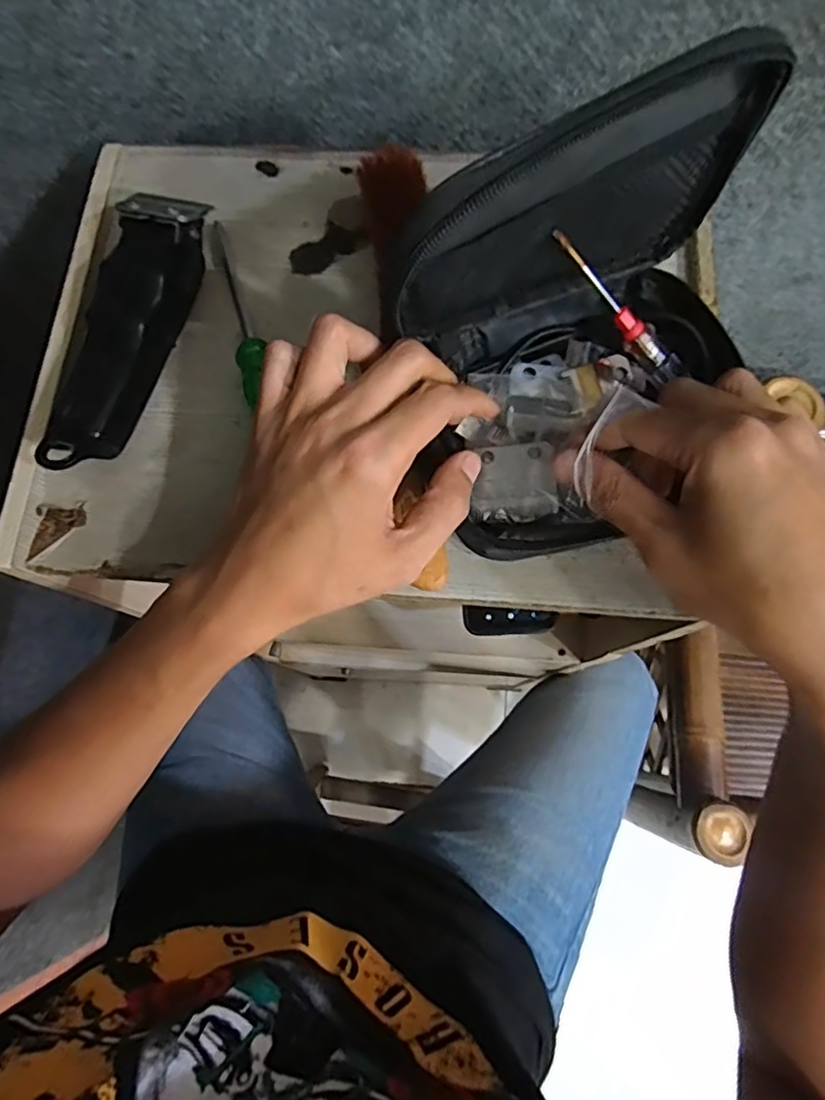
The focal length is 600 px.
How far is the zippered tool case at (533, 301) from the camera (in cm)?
26.0
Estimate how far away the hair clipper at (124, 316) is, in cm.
34.7
